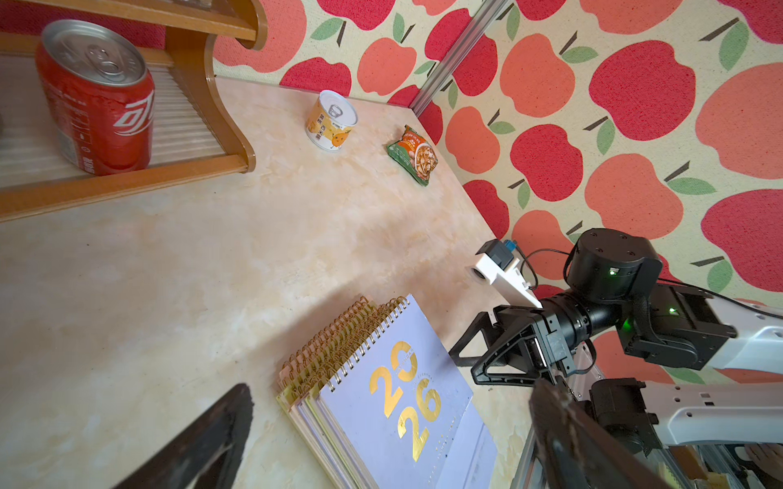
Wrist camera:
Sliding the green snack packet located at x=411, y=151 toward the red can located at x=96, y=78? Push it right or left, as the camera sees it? Left
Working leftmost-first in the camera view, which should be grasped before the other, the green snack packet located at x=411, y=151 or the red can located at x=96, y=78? The red can
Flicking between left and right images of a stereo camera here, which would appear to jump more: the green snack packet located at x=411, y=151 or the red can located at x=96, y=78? The red can
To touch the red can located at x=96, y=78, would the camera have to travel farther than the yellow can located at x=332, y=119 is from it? No
